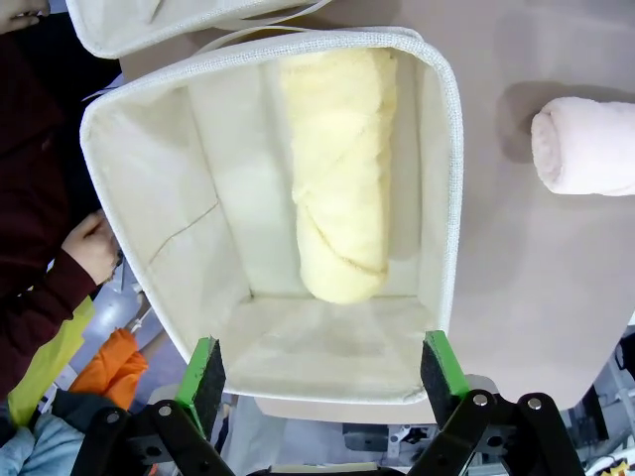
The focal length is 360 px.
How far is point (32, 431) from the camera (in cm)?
89.7
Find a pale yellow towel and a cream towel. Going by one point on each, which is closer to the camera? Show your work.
Pale yellow towel: pixel (337, 178), depth: about 24.0 cm
Cream towel: pixel (585, 148), depth: about 19.9 cm
Compare the depths: 19.9 < 24.0
Closer to the camera: cream towel
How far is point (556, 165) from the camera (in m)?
0.222
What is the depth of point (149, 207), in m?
0.248
